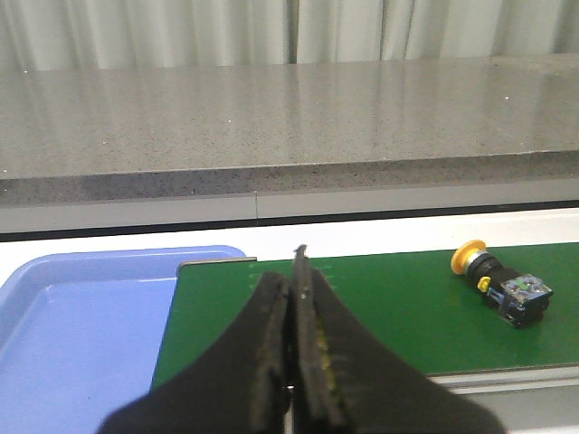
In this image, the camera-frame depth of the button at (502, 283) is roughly 36.2 cm.
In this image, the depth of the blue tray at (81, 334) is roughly 45.5 cm.
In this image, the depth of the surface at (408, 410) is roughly 6.1 cm.
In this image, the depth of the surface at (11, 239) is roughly 62.0 cm.
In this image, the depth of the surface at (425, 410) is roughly 6.1 cm.
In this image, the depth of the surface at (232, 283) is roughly 41.6 cm.
